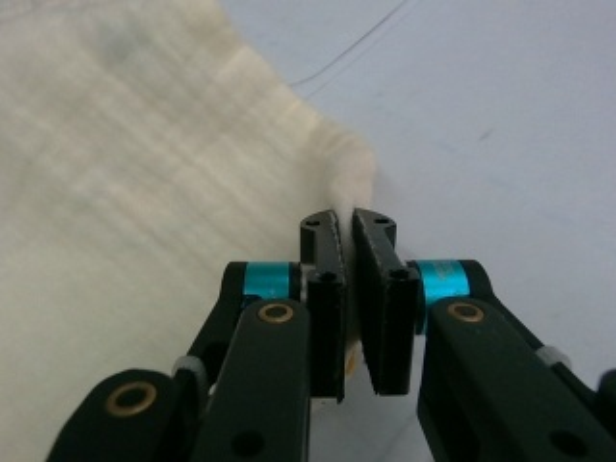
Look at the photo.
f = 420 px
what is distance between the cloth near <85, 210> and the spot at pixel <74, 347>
About 4.3 centimetres apart.
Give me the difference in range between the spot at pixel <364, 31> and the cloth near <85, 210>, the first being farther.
Roughly 2.7 centimetres farther from the camera.
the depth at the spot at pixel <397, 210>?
Roughly 12.6 centimetres.
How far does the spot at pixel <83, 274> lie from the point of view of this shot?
The spot at pixel <83, 274> sits about 12.3 centimetres away.
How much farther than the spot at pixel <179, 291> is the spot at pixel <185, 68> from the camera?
Roughly 3.1 centimetres farther from the camera.
